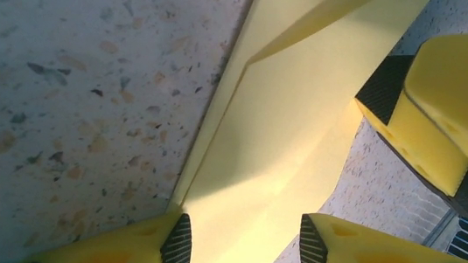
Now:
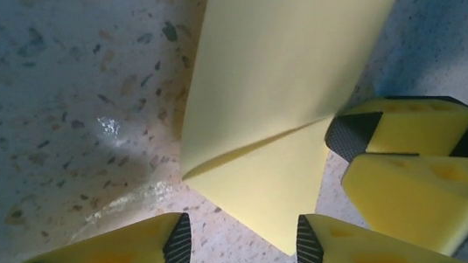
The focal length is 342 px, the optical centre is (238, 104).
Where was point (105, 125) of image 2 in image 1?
moved
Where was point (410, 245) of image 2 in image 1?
on the gripper
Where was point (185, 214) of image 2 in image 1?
on the gripper
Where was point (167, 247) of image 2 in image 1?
on the gripper
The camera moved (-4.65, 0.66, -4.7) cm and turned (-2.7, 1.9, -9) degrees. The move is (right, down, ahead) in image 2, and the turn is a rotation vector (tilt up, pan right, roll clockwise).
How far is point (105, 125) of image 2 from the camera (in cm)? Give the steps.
Match in image 1: it moved, so can't triangulate
Depth: about 7.6 cm
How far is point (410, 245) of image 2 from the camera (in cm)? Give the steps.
Match in image 1: it moves with the camera, so can't triangulate
Depth: about 7.0 cm
